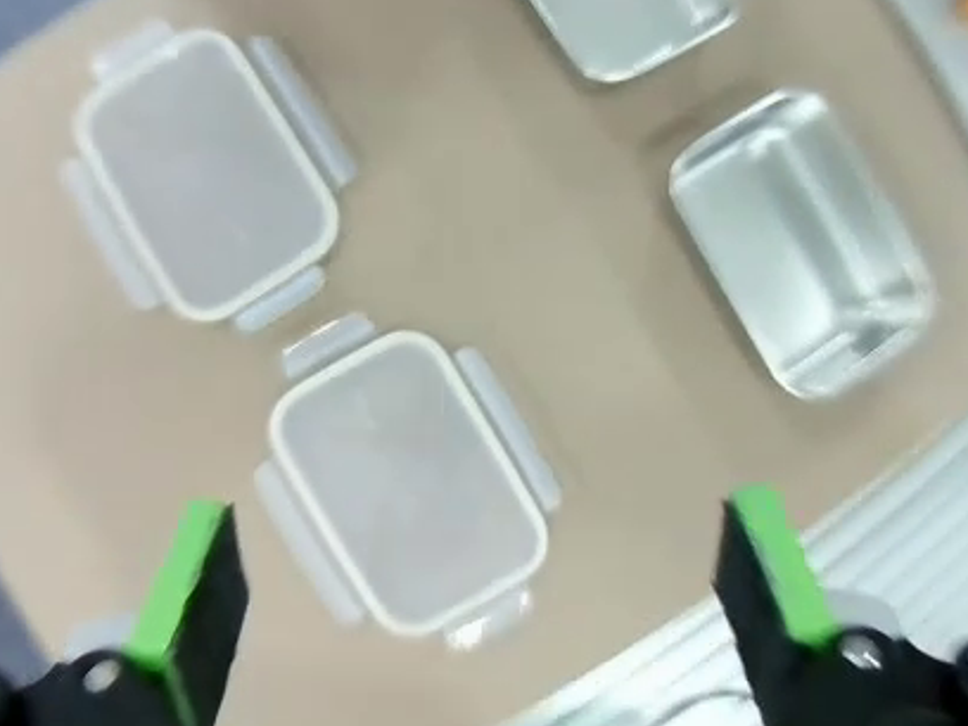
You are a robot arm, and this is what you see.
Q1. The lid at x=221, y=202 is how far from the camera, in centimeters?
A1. 55.8

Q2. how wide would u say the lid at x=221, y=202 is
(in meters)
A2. 0.134

